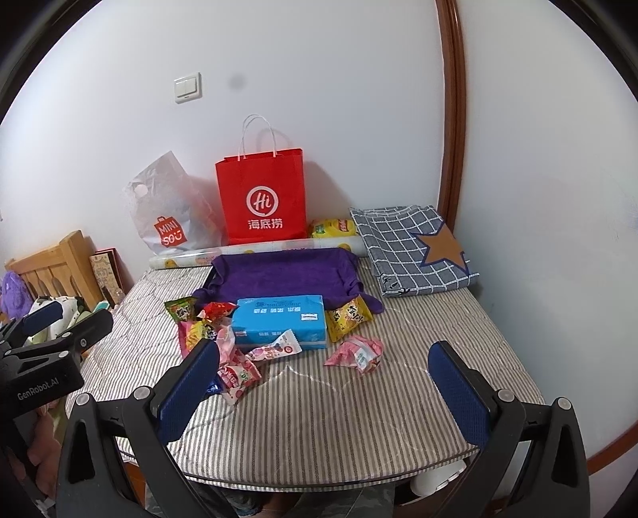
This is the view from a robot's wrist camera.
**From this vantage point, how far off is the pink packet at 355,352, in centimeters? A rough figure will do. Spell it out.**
Thirty-three centimetres.

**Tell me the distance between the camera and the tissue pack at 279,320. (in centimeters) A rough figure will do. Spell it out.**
Thirty-eight centimetres.

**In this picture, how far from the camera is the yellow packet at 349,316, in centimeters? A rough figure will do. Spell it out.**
Forty-two centimetres.

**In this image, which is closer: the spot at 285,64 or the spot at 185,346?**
The spot at 185,346.

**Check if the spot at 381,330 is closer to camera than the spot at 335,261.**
Yes.

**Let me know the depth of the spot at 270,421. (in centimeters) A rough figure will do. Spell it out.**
Twenty-nine centimetres.

